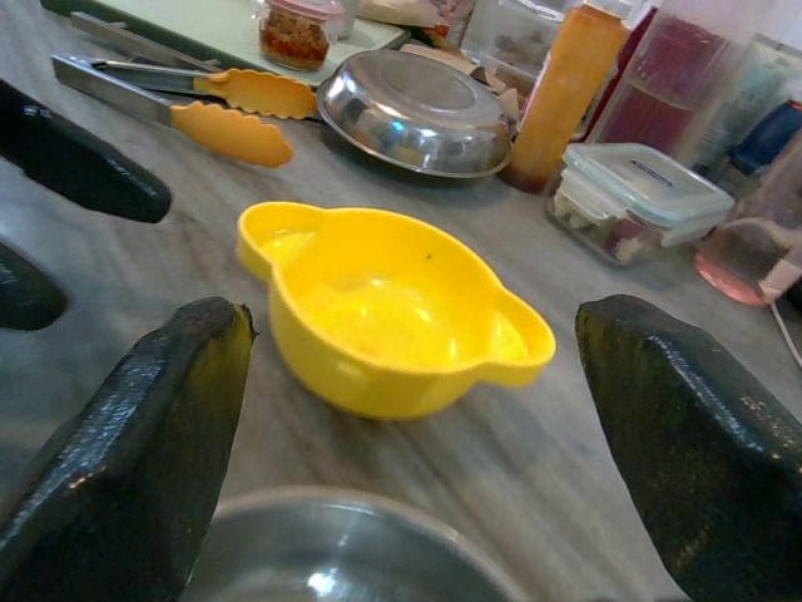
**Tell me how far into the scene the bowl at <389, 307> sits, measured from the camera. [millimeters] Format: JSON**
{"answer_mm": 255}

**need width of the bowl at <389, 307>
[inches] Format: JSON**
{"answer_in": 4.6}

